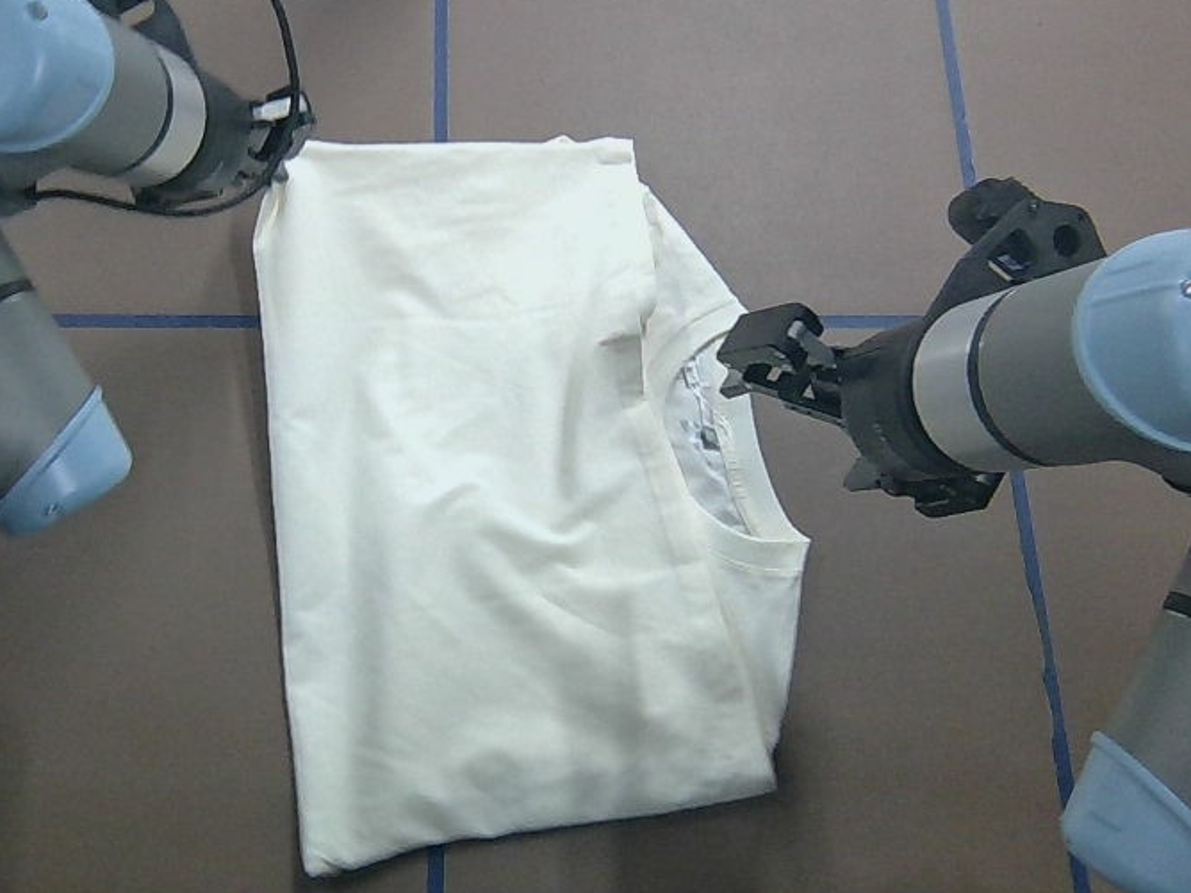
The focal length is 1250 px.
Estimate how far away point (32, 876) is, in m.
0.76
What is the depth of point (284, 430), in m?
0.83
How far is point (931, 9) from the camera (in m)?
1.00
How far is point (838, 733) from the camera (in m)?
0.80
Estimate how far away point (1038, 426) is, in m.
0.46
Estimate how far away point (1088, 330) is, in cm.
42.6
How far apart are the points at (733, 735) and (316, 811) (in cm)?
26.7
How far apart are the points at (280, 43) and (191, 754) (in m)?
0.55
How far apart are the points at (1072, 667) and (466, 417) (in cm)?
43.2
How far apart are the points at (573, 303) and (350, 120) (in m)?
0.23
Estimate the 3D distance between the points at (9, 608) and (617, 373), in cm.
43.7
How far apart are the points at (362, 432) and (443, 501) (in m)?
0.08
